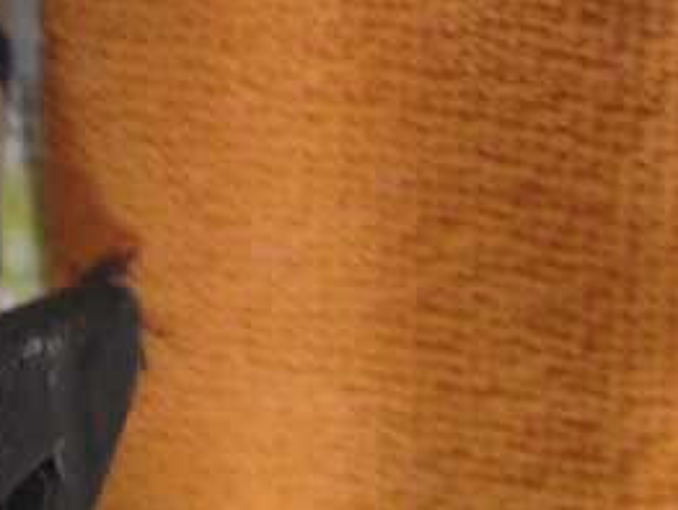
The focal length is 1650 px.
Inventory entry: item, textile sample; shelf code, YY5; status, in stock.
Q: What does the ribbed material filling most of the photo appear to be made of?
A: Apparently woven or ribbed fabric.
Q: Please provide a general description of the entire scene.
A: The photo is a blurry close-up dominated by an orange-brown surface with fine, roughly horizontal ridges. A dark gripper part enters at the lower left and appears to be close to or touching the surface. A narrow strip of blurred grey and green background is visible along the left edge.
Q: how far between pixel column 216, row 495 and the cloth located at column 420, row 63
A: Approx. 4.5 centimetres
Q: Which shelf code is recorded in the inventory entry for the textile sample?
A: The recorded shelf code is YY5.
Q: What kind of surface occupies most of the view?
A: An orange-brown, ribbed surface.
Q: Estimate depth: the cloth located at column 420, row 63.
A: Approx. 14.4 centimetres
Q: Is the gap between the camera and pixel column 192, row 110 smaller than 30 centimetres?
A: Yes
